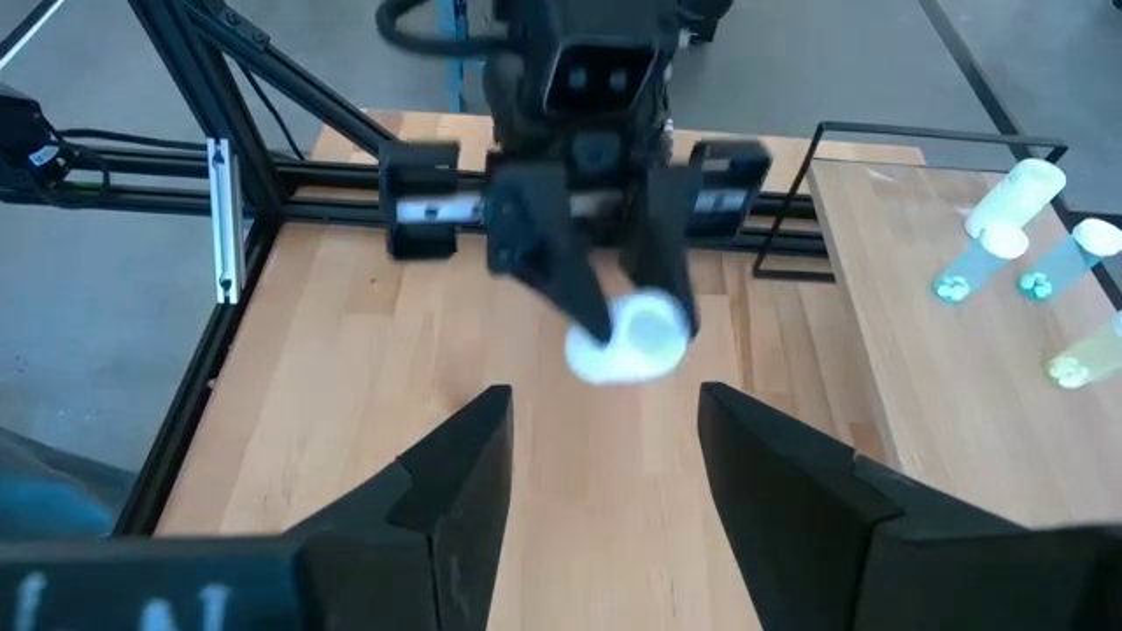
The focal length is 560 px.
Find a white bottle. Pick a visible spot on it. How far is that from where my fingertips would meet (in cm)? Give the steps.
Where the fingertips would meet: at (612, 406), depth: about 10.9 cm
White bottle: at (1035, 183), depth: about 39.0 cm
Ahead = object depth - fingertip depth = 39.0 - 10.9 = 28.1 cm
Right of the fingertips: about 32.6 cm
Down from the fingertips: about -10.8 cm
Total distance = sqrt(ahead^2 + right^2 + down^2) = sqrt(28.1^2 + 32.6^2 + (-10.8)^2) = 44.4 cm
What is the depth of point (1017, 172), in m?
0.398
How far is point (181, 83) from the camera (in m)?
0.462
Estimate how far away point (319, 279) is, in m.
0.566
